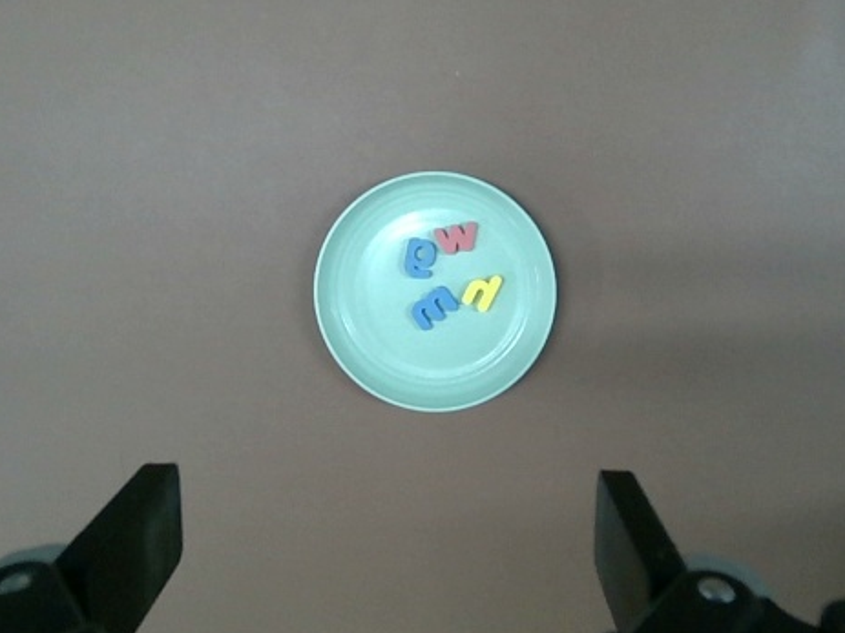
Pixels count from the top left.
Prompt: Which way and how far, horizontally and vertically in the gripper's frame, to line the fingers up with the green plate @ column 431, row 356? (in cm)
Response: right by 0.7 cm; down by 7.8 cm

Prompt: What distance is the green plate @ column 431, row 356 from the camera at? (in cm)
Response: 60.5 cm

